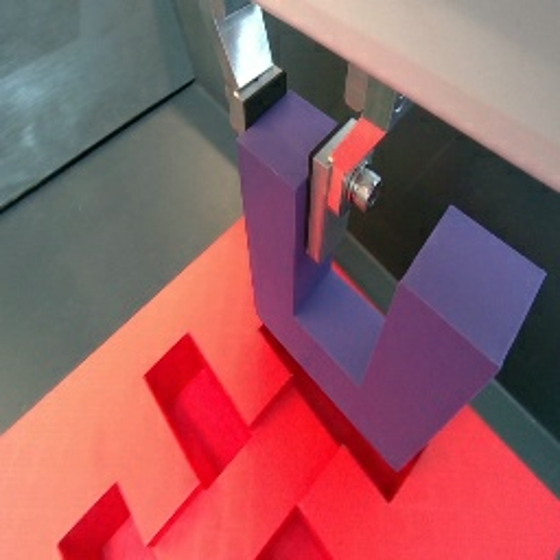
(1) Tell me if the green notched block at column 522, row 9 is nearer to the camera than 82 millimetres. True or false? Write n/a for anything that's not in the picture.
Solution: n/a
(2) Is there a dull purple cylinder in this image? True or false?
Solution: false
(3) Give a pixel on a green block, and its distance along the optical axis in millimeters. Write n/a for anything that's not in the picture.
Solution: n/a
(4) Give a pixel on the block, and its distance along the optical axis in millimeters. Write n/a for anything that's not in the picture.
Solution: column 362, row 318, 172 millimetres
